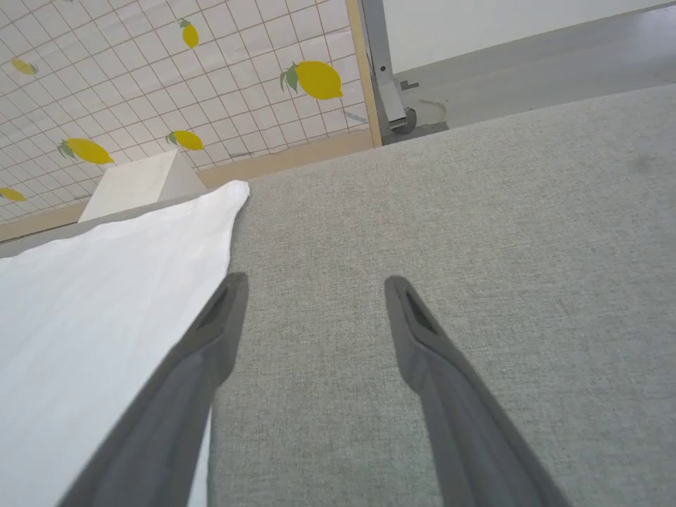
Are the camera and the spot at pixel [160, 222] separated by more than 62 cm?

no

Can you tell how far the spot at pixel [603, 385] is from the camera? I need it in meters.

about 0.15 m

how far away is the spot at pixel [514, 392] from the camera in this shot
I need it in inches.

about 6 in

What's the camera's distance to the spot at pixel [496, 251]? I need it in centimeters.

about 19 cm

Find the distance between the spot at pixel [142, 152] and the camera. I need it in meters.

about 0.80 m

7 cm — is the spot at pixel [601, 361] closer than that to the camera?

no

